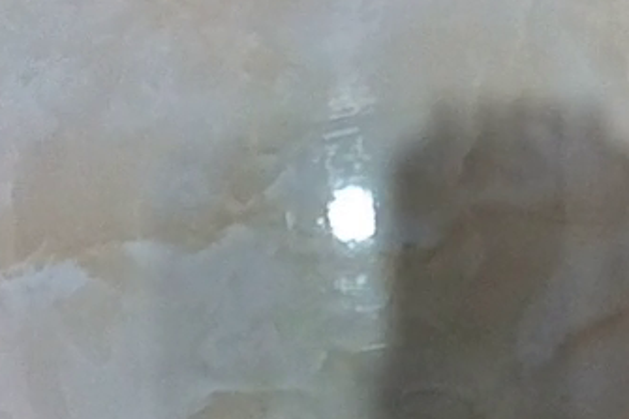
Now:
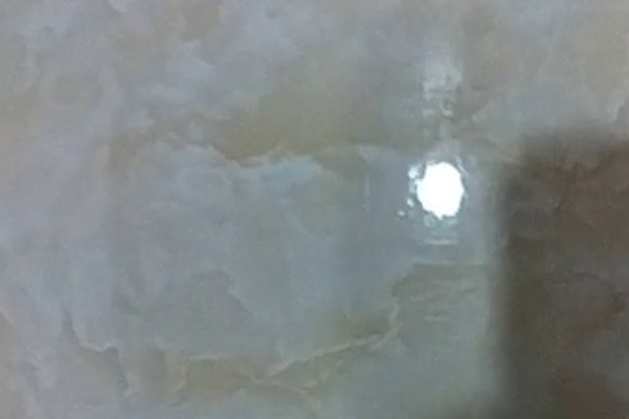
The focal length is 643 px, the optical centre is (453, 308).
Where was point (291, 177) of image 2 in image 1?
[57, 288]
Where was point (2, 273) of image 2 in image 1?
out of view
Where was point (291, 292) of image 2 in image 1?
out of view
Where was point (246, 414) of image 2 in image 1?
out of view
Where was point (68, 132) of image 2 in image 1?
out of view
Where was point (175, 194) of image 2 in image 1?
out of view
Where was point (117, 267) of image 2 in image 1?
out of view
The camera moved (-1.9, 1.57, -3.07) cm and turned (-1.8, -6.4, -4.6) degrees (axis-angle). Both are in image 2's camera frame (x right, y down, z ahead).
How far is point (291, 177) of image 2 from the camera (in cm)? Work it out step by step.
In image 1: (57, 288)
Lens distortion: too large to triangulate
Depth ≈ 12.4 cm
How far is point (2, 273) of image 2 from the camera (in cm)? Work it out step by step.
In image 1: out of view, so can't triangulate
Depth ≈ 13.3 cm
